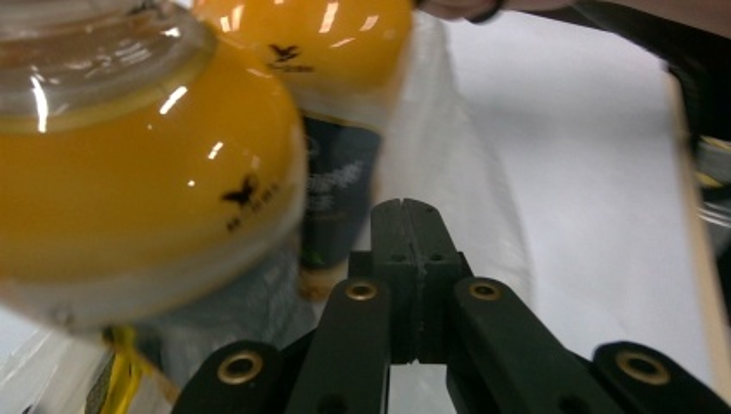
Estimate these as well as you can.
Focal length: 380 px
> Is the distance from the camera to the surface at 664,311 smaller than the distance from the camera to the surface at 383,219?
no
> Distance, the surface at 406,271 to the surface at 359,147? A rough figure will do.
around 0.05 m
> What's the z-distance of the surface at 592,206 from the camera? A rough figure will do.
around 0.23 m
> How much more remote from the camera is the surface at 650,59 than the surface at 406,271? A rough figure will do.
around 0.28 m
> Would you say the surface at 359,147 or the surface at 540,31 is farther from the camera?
the surface at 540,31
